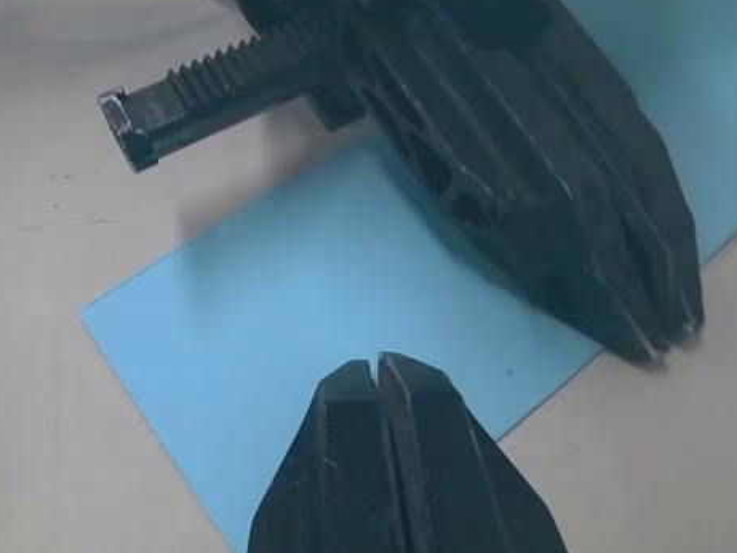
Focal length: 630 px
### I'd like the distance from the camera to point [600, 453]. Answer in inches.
4.0 inches.

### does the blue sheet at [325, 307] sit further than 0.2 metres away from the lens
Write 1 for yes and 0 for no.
0

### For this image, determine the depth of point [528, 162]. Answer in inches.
3.8 inches.

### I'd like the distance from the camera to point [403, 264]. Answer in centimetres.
12.0 centimetres.

